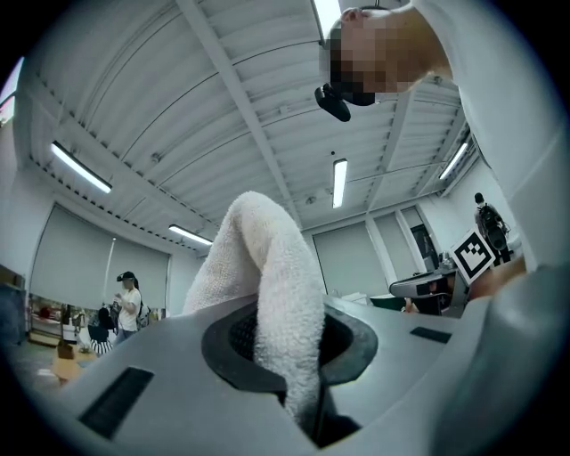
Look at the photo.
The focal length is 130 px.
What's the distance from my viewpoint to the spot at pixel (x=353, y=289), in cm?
I'd say 337 cm.
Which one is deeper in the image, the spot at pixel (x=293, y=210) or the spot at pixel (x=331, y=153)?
The spot at pixel (x=293, y=210) is deeper.
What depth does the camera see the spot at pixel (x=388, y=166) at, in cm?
It's roughly 217 cm from the lens.
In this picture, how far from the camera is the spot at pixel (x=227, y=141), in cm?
153 cm.
